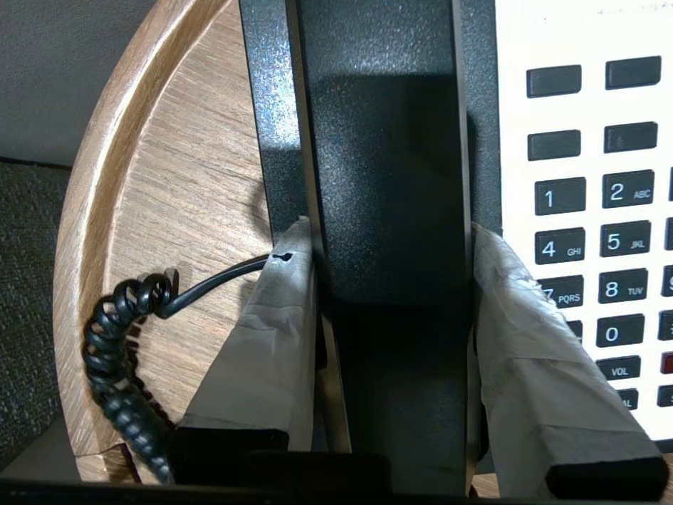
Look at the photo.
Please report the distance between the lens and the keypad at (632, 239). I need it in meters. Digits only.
0.142

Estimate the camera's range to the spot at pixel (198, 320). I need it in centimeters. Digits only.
19.5

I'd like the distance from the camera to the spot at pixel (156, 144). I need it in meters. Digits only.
0.191

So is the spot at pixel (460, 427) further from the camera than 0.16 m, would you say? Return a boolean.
False

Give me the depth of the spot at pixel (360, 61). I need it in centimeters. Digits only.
8.0

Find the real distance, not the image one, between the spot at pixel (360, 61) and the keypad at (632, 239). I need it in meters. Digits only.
0.112

